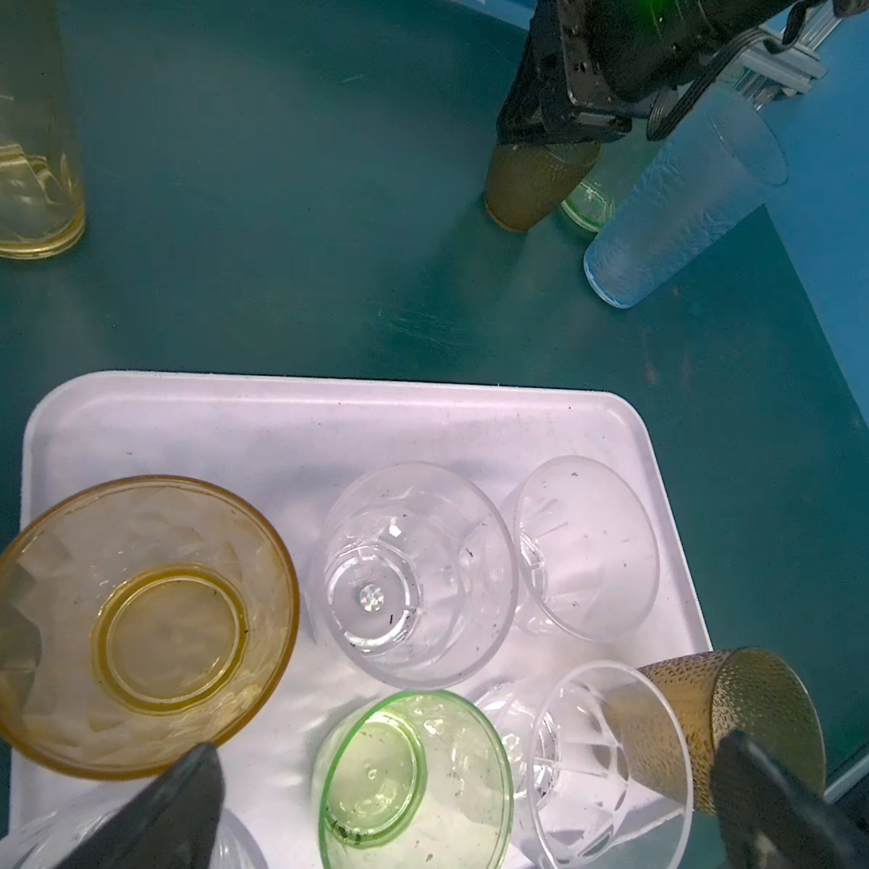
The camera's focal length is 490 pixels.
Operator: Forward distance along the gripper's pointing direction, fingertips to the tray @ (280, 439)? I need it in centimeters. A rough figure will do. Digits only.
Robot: 18
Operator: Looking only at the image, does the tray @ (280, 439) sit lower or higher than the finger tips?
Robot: higher
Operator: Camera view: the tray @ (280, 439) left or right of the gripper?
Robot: left
